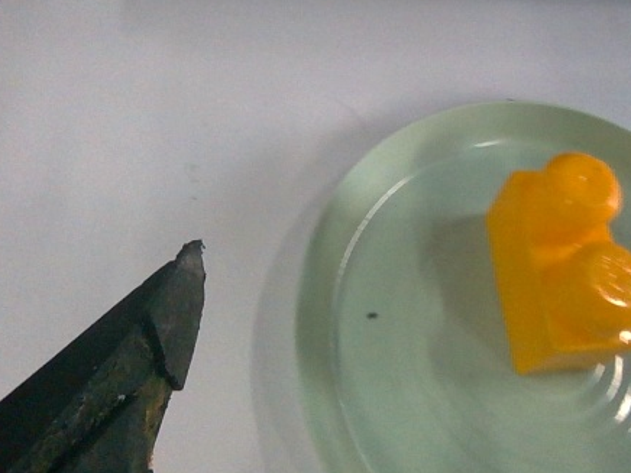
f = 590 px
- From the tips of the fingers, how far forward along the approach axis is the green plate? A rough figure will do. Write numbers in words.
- Forty-seven millimetres
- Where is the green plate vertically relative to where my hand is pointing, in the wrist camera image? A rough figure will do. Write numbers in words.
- Down by ninety-five millimetres
